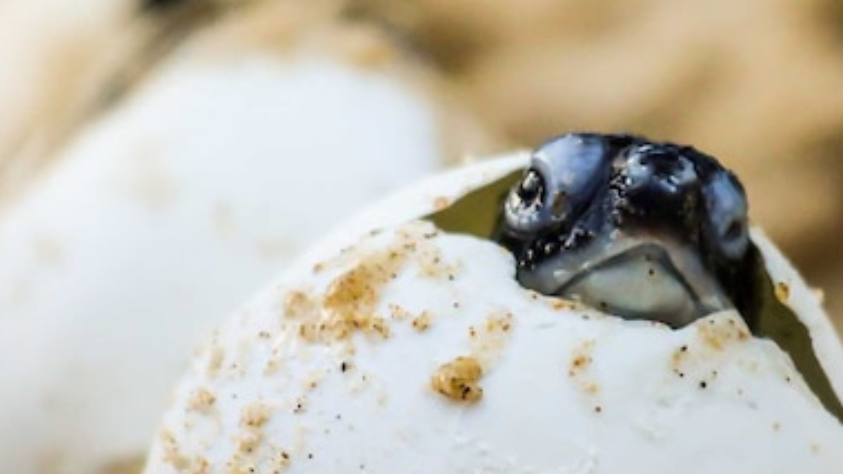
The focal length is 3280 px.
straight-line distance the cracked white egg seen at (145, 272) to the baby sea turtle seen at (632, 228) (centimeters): 5
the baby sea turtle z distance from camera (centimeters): 17
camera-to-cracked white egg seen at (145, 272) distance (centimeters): 20
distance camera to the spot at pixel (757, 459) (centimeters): 17
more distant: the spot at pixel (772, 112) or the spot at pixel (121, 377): spot at pixel (772, 112)
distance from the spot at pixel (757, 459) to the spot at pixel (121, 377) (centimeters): 5
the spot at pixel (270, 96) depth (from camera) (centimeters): 21
